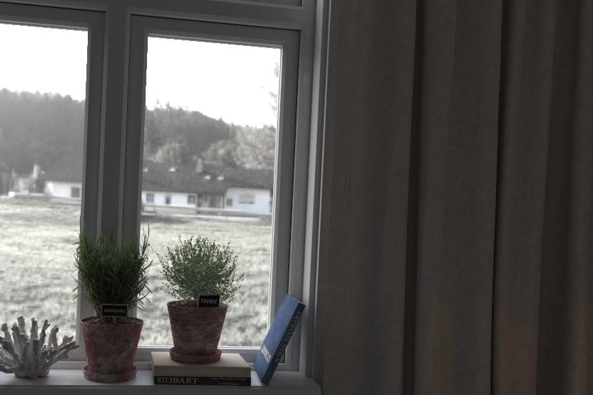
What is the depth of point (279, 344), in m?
1.550
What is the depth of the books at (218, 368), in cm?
156.8
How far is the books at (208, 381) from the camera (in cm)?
157.5
